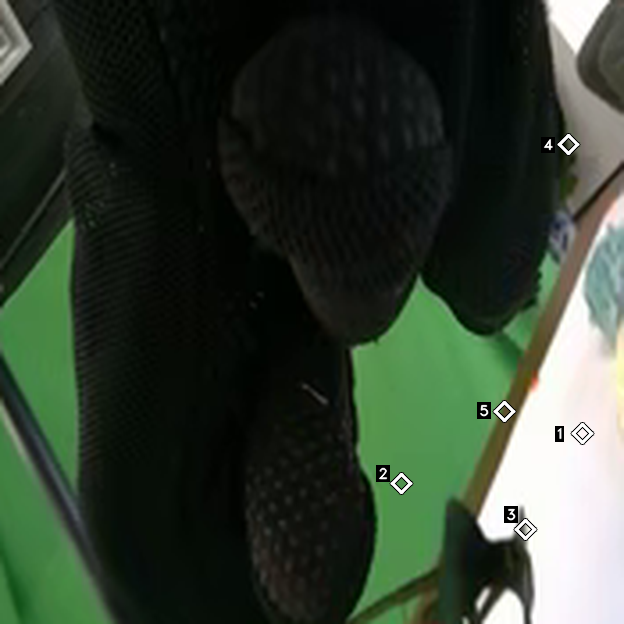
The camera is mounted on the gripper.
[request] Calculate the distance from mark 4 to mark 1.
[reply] That's roughly 3.08 m.
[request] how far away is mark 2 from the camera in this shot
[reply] The camera is 1.24 m from mark 2.
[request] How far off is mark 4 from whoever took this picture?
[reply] 2.75 m.
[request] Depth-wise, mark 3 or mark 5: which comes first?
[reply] Mark 3 is closest.
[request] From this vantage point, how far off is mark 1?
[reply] I'd estimate 0.25 m.
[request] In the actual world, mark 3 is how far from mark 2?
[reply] It comes to 1.02 m.
